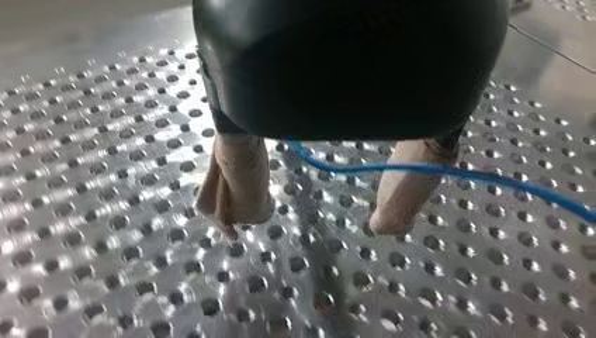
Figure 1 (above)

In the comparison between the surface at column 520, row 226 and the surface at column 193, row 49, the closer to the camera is the surface at column 520, row 226.
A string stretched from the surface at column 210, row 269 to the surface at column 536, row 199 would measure 16.3 cm.
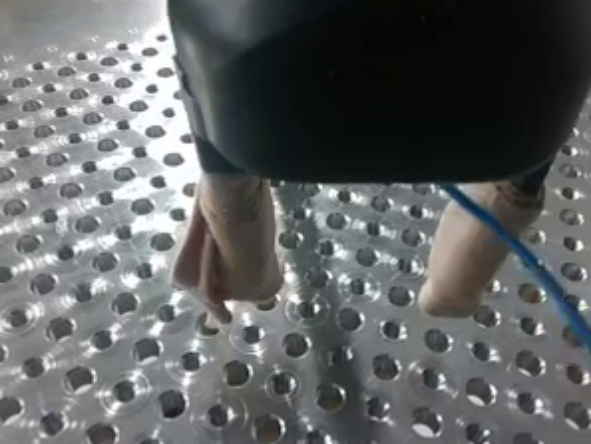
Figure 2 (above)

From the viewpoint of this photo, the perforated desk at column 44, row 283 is 20.0 cm away.
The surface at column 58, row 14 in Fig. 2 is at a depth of 32.1 cm.
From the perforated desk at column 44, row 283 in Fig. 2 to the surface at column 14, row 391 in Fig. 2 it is 3.9 cm.
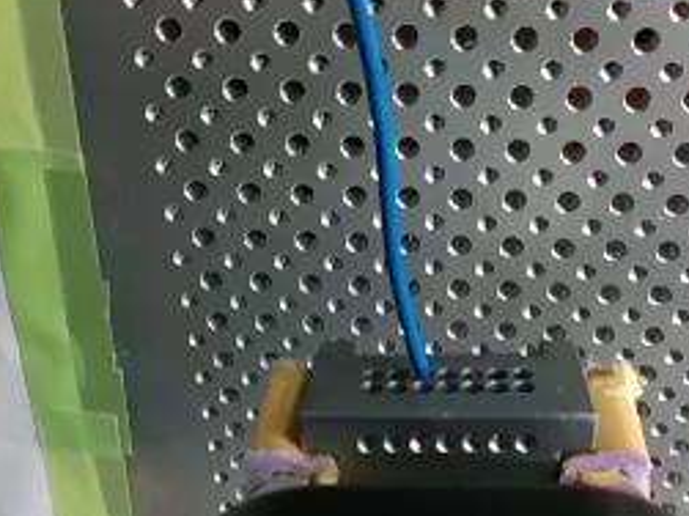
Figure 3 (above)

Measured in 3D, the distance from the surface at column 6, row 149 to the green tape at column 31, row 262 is 5.0 cm.
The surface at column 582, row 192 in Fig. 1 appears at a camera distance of 22.0 cm.
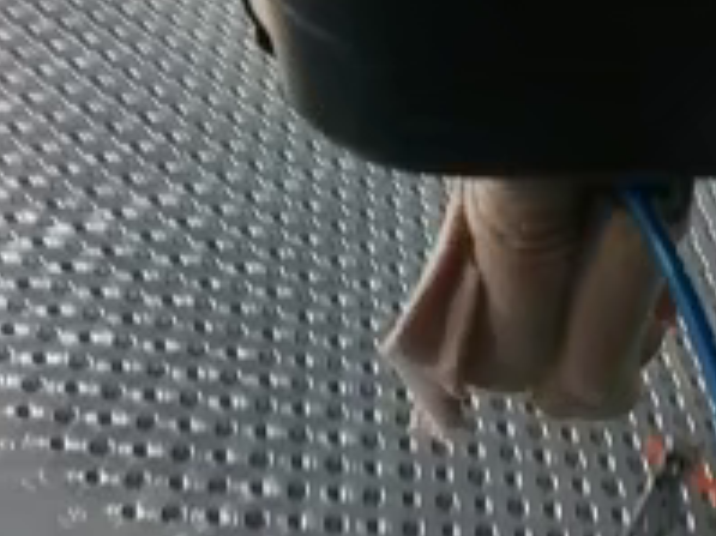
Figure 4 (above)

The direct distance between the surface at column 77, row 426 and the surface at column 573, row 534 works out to 19.1 cm.
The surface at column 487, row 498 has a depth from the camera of 43.0 cm.
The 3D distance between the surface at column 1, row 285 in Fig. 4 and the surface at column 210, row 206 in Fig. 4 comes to 11.2 cm.
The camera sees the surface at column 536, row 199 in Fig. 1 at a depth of 21.6 cm.
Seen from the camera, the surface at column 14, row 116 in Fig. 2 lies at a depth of 26.0 cm.
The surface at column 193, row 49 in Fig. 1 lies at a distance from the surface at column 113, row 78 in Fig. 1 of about 5.7 cm.
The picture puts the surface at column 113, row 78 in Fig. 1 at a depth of 27.1 cm.
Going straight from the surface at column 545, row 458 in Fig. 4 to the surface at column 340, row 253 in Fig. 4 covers 14.8 cm.
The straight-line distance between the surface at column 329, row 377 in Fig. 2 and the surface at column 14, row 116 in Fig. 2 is 17.6 cm.
